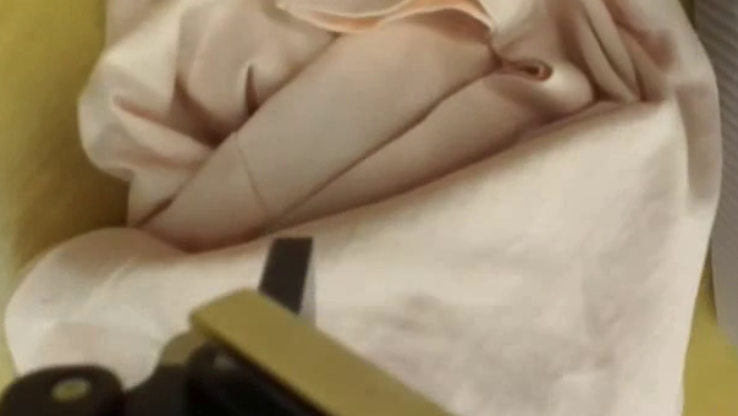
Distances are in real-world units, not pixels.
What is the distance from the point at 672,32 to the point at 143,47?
143mm

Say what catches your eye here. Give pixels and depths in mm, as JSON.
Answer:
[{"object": "salmon-pink shirt", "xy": [483, 323], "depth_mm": 244}]

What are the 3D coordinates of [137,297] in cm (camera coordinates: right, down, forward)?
(-6.3, 2.4, 24.7)

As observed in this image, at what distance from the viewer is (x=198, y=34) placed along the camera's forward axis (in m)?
0.251

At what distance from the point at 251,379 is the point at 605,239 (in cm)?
15.6

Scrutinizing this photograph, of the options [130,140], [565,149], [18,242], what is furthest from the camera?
[18,242]

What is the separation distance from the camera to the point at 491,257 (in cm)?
23.8

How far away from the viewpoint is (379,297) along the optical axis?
9.33 inches

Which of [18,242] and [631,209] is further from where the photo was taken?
[18,242]

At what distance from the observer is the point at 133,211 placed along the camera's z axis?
0.888 feet

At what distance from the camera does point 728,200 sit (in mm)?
318

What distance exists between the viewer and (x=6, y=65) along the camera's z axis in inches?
10.08

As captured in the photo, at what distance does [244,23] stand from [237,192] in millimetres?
48

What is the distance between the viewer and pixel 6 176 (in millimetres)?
274

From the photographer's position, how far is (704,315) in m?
0.390

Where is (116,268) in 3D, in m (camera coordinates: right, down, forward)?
(-0.070, 0.016, 0.251)

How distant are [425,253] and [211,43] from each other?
0.085 m
